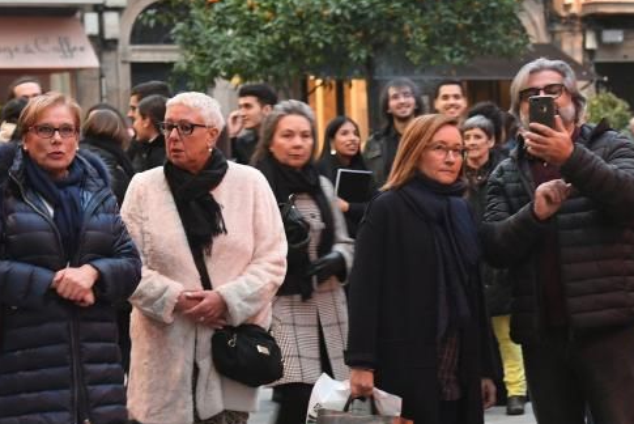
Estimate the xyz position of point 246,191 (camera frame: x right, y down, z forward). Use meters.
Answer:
(-0.27, -0.08, 8.40)

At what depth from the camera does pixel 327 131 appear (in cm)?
1155

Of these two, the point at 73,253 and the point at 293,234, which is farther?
the point at 293,234

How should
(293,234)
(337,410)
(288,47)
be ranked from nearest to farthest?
(337,410)
(293,234)
(288,47)

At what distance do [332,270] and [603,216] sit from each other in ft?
7.29

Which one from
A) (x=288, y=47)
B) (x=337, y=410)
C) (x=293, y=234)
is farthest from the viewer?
(x=288, y=47)

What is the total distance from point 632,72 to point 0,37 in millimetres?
11221

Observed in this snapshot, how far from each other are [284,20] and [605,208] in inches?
822

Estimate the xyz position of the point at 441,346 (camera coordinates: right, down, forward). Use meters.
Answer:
(0.42, 0.45, 7.47)

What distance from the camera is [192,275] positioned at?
27.2 ft

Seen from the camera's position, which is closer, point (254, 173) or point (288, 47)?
point (254, 173)

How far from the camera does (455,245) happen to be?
7.51m

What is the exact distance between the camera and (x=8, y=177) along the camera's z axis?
7951mm

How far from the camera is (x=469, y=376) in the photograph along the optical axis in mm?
7526

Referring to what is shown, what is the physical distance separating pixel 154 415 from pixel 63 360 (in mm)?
575

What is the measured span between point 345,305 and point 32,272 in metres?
2.37

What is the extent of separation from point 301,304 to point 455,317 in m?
2.14

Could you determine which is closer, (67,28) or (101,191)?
(101,191)

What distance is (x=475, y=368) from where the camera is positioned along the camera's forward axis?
24.7 ft

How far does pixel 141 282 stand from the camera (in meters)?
8.15

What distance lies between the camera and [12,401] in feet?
25.3

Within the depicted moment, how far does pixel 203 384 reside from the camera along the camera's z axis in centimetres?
824

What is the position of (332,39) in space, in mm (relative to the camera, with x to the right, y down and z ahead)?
(203, -2198, 28366)
